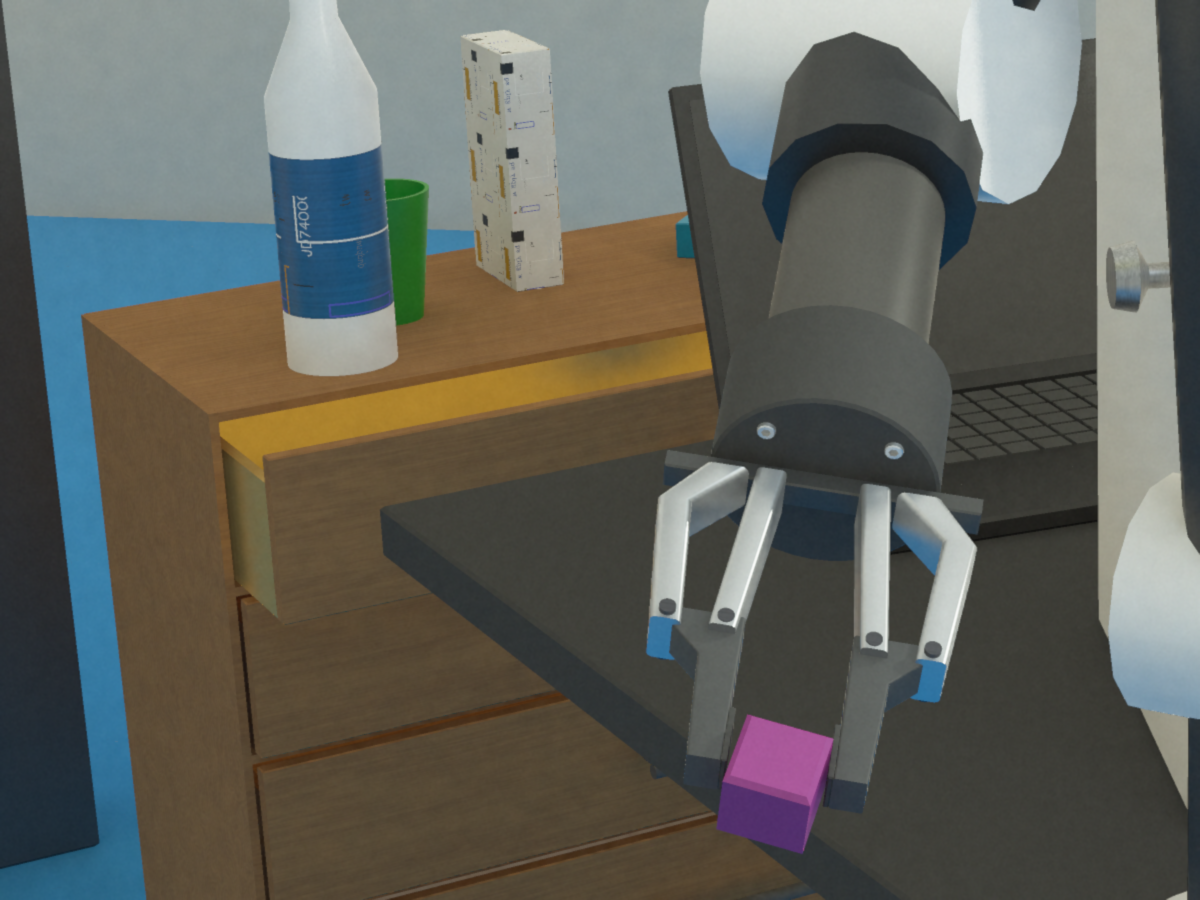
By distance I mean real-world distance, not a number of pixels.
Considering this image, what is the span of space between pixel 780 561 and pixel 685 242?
805mm

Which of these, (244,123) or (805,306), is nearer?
(805,306)

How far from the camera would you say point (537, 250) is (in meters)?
2.264

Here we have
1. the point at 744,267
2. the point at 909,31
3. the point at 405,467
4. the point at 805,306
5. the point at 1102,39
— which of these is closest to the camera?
the point at 805,306

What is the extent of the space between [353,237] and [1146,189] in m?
0.893

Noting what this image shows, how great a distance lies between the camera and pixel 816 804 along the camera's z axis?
75.8 cm

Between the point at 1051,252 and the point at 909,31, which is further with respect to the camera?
the point at 1051,252

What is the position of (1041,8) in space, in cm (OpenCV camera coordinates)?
(13.4, -13.4, 93.6)

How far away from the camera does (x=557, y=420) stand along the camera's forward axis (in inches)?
80.05

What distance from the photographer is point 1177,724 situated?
1258mm

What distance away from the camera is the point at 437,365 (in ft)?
6.887

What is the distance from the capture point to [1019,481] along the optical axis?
1.612m

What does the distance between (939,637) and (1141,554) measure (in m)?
0.252

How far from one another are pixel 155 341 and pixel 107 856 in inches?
31.18

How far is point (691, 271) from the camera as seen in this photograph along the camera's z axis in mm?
2297

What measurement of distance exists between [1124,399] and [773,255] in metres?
0.436

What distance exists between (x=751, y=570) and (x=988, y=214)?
1020 millimetres

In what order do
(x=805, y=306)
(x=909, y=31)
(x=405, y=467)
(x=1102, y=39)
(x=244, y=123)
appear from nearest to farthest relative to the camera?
(x=805, y=306), (x=909, y=31), (x=1102, y=39), (x=405, y=467), (x=244, y=123)

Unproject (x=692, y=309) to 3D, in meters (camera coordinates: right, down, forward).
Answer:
(0.066, -0.100, 2.197)

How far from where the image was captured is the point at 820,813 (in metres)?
1.269

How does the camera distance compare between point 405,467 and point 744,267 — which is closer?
point 744,267

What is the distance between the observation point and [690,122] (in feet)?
5.718

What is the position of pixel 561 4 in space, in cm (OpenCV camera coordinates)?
(-6.0, -69.6, 482.5)
